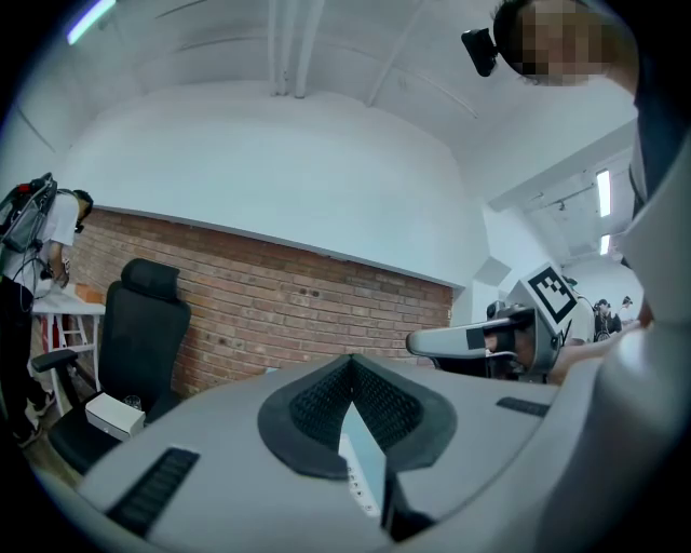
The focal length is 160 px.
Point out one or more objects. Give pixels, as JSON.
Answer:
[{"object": "phone", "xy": [362, 475]}]

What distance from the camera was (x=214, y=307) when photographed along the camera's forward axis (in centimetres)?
72.8

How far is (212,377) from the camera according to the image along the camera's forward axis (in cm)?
65.1

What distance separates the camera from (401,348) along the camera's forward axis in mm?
1000

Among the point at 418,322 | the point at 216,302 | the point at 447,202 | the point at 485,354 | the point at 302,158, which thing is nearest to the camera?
the point at 485,354

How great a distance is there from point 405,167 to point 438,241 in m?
0.64

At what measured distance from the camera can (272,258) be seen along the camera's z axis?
867 millimetres

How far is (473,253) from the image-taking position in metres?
1.06

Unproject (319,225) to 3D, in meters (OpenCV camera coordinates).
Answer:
(-0.152, -0.268, 0.833)

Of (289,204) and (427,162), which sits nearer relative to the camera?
(289,204)

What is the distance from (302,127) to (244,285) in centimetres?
115.4

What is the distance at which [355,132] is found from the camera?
1.04 metres

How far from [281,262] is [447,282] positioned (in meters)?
1.10

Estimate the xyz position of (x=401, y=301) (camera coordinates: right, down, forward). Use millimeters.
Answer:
(358, 176, 1058)

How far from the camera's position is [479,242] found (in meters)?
1.01

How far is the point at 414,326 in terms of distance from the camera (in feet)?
3.46

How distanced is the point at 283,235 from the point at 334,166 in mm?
567

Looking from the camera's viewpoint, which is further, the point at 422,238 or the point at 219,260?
the point at 422,238
